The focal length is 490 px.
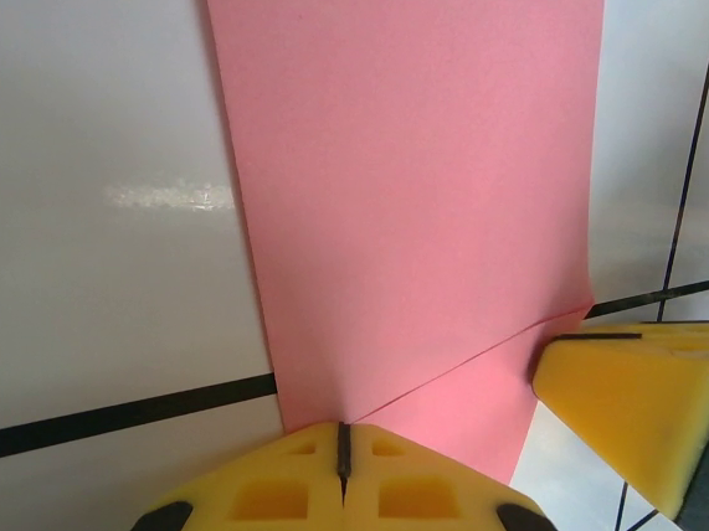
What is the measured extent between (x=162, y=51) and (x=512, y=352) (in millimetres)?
103

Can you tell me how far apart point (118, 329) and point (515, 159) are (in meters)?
0.088

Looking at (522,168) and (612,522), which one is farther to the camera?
(612,522)

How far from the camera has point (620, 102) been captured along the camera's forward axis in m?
0.132

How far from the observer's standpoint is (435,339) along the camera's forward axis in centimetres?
10.7

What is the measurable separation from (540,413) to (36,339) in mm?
127

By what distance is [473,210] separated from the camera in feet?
0.347

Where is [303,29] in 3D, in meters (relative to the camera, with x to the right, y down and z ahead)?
(-0.008, -0.036, 0.075)

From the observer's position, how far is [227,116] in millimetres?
70

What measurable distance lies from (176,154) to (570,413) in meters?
0.106

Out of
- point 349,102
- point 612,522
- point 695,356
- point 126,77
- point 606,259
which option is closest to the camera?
point 126,77

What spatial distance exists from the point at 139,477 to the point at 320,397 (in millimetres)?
33

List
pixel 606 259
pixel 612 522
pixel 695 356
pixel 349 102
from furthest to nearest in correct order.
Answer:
pixel 612 522 → pixel 606 259 → pixel 695 356 → pixel 349 102

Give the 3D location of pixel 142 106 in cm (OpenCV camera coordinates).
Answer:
(-2.8, -2.1, 6.3)

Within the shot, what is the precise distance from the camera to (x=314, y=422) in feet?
0.299

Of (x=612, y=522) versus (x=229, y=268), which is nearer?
(x=229, y=268)

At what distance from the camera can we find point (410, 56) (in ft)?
0.288

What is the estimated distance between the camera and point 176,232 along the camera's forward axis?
0.069 metres

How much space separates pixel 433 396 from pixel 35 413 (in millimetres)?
77

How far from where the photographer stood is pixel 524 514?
0.202 feet

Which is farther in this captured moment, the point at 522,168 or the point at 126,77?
the point at 522,168

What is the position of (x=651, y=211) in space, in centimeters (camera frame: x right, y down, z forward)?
(9.3, -1.7, 15.6)

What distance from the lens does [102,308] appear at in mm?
65
